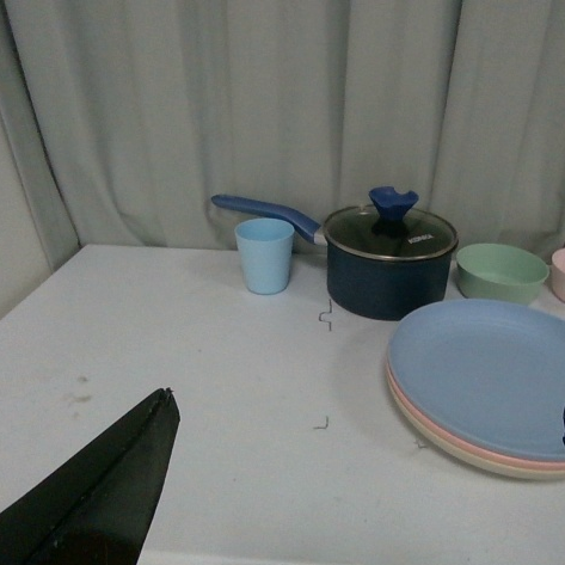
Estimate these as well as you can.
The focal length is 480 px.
What does the light blue cup at (252, 239) measure across? Reply in plain English.
That'd be about 0.064 m.
Of the blue plate at (491, 369) and the green bowl at (502, 268), which is a longer way from the camera? Reply in plain English.
the green bowl
How long does the light blue cup at (252, 239) measure from end to end? Reply in plain English.
That's around 0.104 m.
How far is the green bowl at (502, 268) located from the blue plate at (491, 369)? Reply in plain English.
They're about 0.236 m apart.
